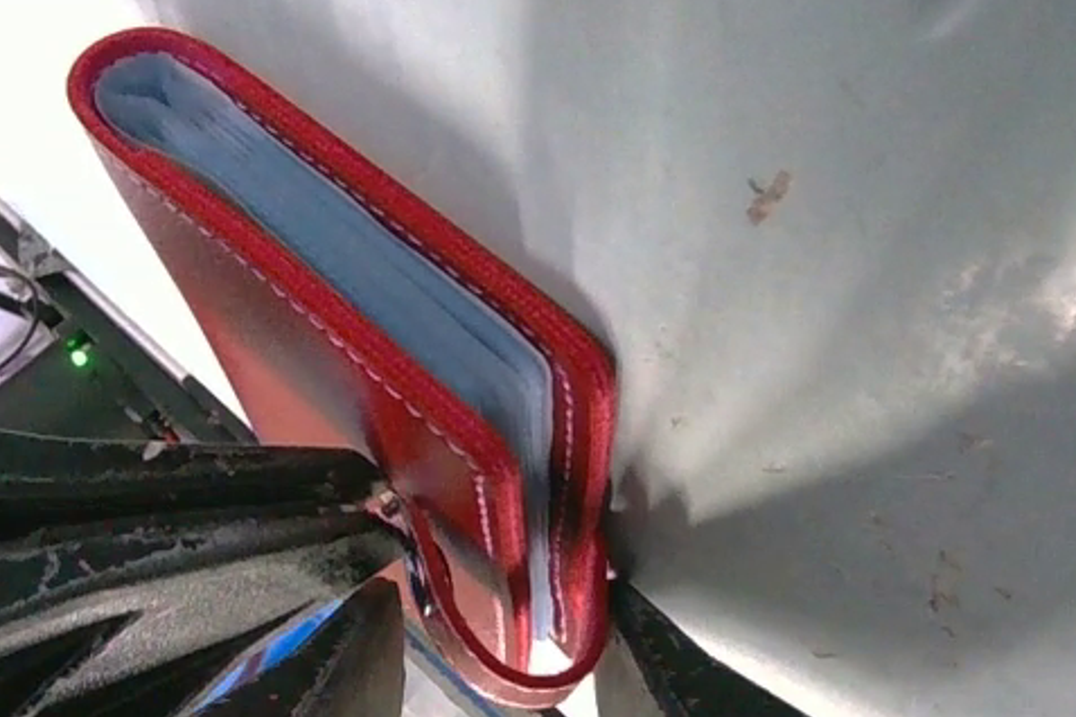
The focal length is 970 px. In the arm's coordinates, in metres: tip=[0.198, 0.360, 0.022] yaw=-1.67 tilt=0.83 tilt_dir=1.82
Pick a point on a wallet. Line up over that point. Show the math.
Wallet: at (400, 355)
Going straight down, the gripper lands at: (551, 542)
Offset right in the image ≈ -0.013 m
Offset up in the image ≈ 0.056 m
Image right, in the arm's axes = (cos(yaw), sin(yaw)) = (cos(-1.67), sin(-1.67)) = (-0.099, -0.995)
Image up, in the arm's axes = (-sin(yaw), cos(yaw)) = (0.995, -0.099)
Move = offset right · image right + offset up · image up = -0.013 · (-0.099, -0.995) + 0.056 · (0.995, -0.099) = (0.057, 0.007) m
New position = tip + move = (0.198, 0.360) + (0.057, 0.007) = (0.255, 0.367) m
Length of the move = √(0.057² + 0.007²) = 0.057 m
Lined up to begin with (within 0.02 m)? 0.057 ≥ 0.02, so no
